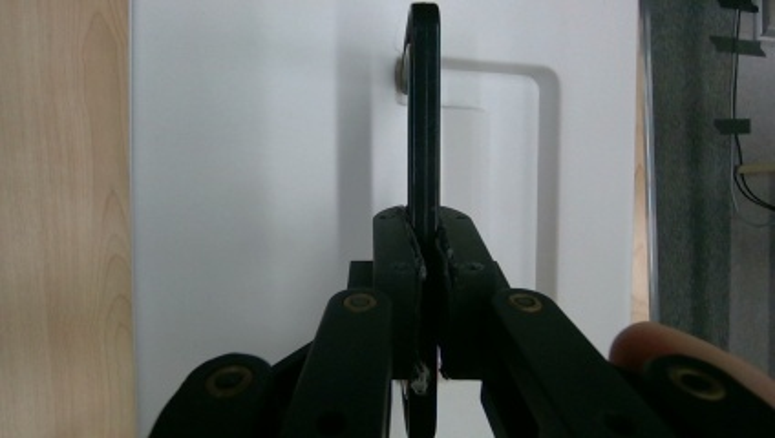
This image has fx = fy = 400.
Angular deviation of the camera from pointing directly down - 13 deg
